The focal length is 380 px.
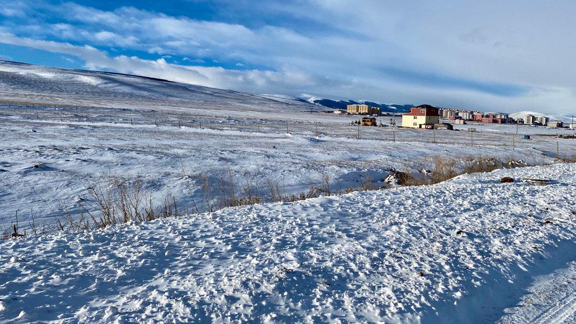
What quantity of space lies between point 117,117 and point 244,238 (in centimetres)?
4507

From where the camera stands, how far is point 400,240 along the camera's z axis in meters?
5.47

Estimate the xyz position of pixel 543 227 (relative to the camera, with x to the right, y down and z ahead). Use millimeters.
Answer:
(4235, 1092, 6239)

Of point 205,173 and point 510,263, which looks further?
point 205,173

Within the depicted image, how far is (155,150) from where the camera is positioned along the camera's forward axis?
713 inches

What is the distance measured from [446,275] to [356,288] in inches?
46.9

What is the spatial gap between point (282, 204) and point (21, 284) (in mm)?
4507

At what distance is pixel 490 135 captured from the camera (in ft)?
174

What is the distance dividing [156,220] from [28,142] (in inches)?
660

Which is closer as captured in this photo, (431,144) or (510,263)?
(510,263)

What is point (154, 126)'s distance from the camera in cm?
3556

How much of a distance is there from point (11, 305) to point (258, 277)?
229cm

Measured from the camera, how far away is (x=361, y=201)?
7.69 metres

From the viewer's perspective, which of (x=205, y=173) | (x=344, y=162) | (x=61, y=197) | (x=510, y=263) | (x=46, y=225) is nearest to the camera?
(x=510, y=263)

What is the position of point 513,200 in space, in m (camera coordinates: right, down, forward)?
(4.85, 0.83, 8.12)

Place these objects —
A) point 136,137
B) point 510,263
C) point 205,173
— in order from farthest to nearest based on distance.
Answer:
1. point 136,137
2. point 205,173
3. point 510,263

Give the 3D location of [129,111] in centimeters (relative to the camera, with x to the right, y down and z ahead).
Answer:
(-2477, -780, 5945)

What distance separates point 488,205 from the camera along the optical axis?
7702mm

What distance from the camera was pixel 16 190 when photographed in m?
10.5

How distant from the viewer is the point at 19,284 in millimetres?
3758

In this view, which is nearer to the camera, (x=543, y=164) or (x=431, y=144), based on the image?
(x=543, y=164)

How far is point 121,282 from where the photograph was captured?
4.02m

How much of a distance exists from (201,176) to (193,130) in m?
21.8
